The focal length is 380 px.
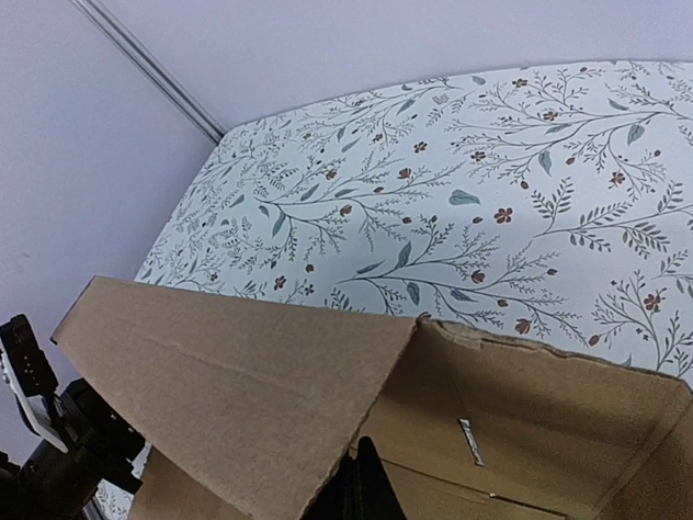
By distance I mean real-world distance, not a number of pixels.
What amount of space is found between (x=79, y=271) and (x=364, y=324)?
2.292 ft

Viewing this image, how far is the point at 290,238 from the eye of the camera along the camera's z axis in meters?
0.43

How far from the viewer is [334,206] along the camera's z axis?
0.41 metres

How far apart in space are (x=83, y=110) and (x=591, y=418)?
2.630 ft

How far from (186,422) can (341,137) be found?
450 millimetres

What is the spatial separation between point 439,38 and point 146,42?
1.834 feet

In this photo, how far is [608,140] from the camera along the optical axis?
27.0 cm

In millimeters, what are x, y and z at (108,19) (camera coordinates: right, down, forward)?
(-467, -470, 521)

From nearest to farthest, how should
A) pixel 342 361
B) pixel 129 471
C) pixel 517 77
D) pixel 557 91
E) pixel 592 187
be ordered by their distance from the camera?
pixel 342 361 < pixel 129 471 < pixel 592 187 < pixel 557 91 < pixel 517 77

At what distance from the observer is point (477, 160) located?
0.34 meters

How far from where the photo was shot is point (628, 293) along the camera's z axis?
0.21 m

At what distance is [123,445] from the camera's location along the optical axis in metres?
0.23

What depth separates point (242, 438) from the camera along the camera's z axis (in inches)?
3.25

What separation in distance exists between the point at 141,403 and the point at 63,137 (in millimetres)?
672

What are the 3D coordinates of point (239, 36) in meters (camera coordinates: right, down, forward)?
(-0.173, -0.360, 0.513)

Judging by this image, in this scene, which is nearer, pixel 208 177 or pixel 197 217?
pixel 197 217

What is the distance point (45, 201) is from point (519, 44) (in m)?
0.78

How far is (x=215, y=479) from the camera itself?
0.07 metres

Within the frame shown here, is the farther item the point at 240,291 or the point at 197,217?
the point at 197,217

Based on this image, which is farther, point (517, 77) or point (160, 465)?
point (517, 77)

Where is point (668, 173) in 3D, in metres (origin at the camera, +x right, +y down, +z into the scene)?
(0.265, -0.071, 0.223)

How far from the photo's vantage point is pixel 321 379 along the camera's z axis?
87 millimetres

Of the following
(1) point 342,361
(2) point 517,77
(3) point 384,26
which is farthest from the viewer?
(3) point 384,26
